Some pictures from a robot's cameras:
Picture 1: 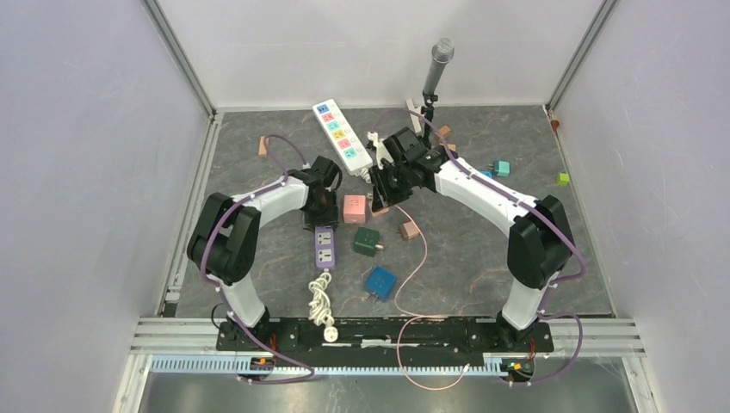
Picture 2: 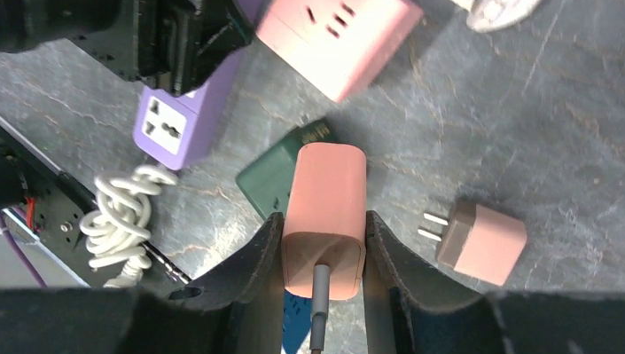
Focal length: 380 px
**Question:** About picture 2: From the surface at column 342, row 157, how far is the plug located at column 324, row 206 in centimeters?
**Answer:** 2.3

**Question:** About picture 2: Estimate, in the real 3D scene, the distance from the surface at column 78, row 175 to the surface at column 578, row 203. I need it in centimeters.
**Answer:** 43.7

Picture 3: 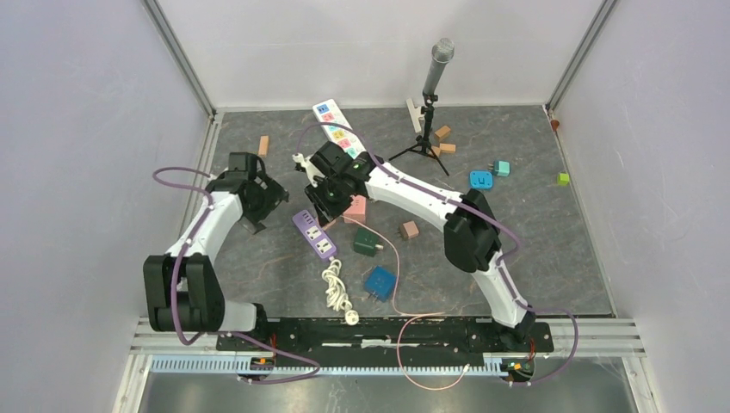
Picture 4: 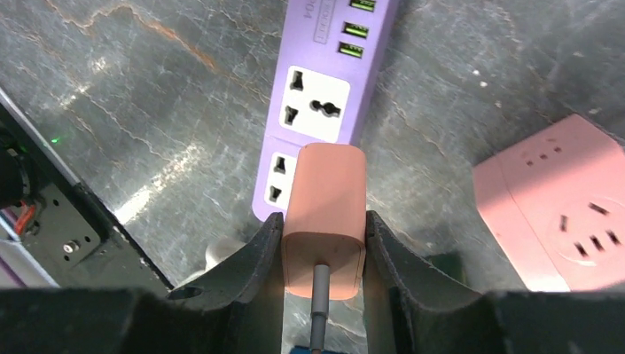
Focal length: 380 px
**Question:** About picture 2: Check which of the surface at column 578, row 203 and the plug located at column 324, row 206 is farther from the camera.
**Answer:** surface at column 578, row 203

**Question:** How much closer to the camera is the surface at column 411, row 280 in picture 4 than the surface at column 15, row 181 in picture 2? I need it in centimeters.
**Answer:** 32.4

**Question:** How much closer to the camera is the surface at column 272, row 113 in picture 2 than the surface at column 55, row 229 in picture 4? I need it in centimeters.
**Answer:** 6.0

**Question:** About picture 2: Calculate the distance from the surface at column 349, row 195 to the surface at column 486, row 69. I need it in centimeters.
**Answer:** 14.6

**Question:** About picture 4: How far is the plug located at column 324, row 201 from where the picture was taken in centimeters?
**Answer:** 12.5

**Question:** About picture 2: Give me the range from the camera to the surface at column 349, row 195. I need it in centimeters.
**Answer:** 12.7

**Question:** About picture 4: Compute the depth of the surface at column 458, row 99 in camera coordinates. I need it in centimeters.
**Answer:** 20.7

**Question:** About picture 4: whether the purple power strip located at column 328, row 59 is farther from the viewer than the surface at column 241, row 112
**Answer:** Nope

